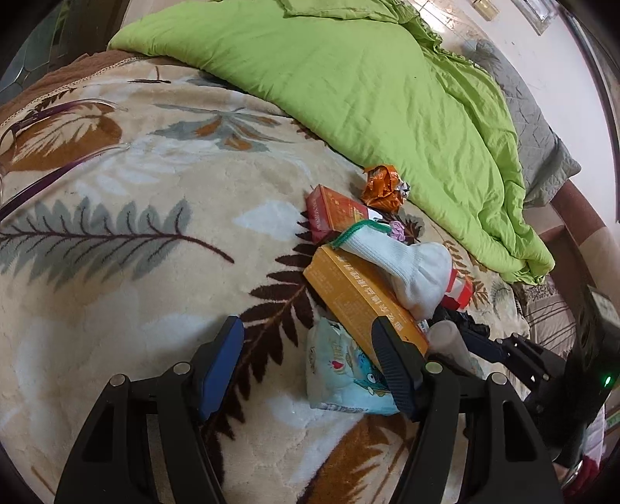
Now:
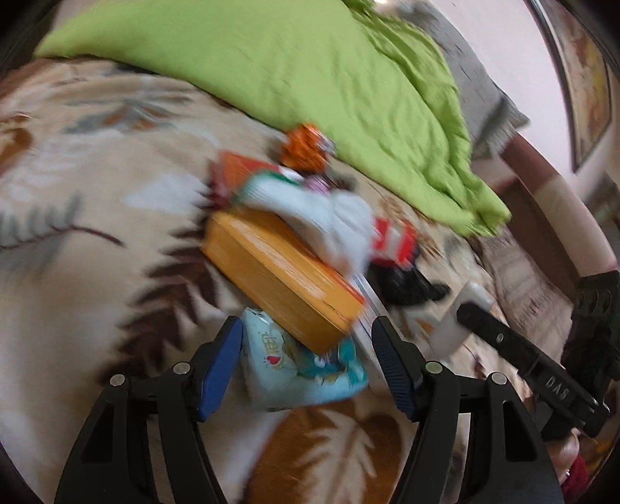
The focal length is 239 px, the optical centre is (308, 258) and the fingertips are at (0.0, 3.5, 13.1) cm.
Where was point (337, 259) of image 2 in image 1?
[413, 306]
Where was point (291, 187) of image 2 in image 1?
[383, 237]
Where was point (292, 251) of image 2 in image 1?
[383, 290]
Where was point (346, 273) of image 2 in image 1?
[418, 318]
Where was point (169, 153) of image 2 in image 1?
[271, 178]
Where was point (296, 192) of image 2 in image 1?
[387, 242]
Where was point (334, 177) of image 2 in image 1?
[405, 219]
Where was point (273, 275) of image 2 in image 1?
[370, 308]
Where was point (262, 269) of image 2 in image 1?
[359, 299]
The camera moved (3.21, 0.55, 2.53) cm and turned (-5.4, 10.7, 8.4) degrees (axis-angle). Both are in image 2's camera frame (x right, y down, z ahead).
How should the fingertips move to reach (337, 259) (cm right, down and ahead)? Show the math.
In image 1: (413, 306)
Lens distortion: too large to triangulate
Depth ≈ 14.2 cm
Right of the camera = (x - centre x) × depth / focal length = (337 - 308) × 14.2 / 239 = 1.7 cm
Down from the camera = (y - centre y) × depth / focal length = (259 - 258) × 14.2 / 239 = 0.1 cm
From the fingertips = (right, down, depth) - fingertips = (1.7, 0.1, 14.2) - (0.0, 3.5, 13.1) = (1.7, -3.4, 1.1) cm
If I closed now, would that point be between the fingertips? no
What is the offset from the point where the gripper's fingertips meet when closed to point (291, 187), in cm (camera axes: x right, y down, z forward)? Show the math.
In image 1: (383, 237)
Lens distortion: too large to triangulate
Depth ≈ 14.0 cm
Right of the camera ≈ -1.1 cm
Down from the camera ≈ -4.3 cm
From the fingertips = (right, down, depth) - fingertips = (-1.1, -4.3, 14.0) - (0.0, 3.5, 13.1) = (-1.1, -7.8, 0.9) cm
If I closed now, would that point be between the fingertips? no
